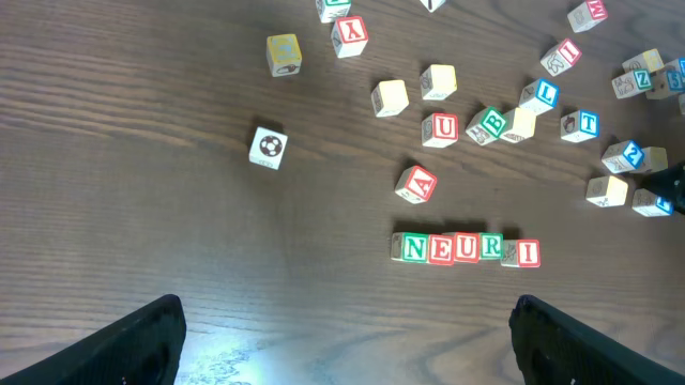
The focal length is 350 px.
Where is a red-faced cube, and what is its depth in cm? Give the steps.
Location: (441, 123)
Edge pixels: (422, 130), (457, 130)
Apparent size = 457 - 422 = 35 px
Physical size ≈ 3.9 cm
Depth = focal length * physical size / apparent size = 350 * 3.9 / 35 = 39.0 cm
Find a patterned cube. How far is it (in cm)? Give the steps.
Location: (581, 122)
Edge pixels: (580, 110), (580, 141)
Apparent size = 141 - 110 = 31 px
Physical size ≈ 4.1 cm
Depth = focal length * physical size / apparent size = 350 * 4.1 / 31 = 46.3 cm
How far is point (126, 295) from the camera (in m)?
0.314
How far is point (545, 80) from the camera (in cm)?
43.2
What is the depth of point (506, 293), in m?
0.411
